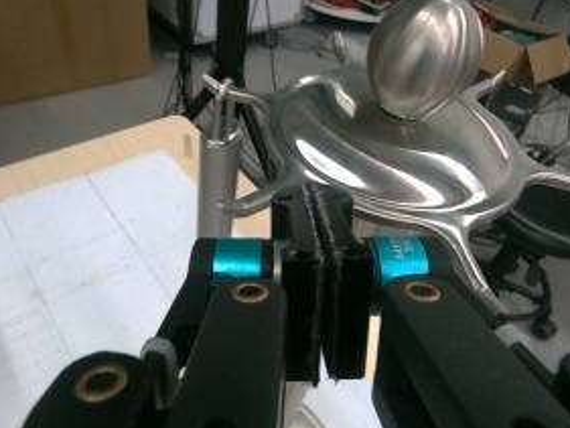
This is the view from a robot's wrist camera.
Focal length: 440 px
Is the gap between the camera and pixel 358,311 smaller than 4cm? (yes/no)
no

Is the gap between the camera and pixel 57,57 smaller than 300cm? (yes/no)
yes

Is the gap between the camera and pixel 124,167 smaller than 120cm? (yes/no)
yes

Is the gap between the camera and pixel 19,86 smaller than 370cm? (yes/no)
yes

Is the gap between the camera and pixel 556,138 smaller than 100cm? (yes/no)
no

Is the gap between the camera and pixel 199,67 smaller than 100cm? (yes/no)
no

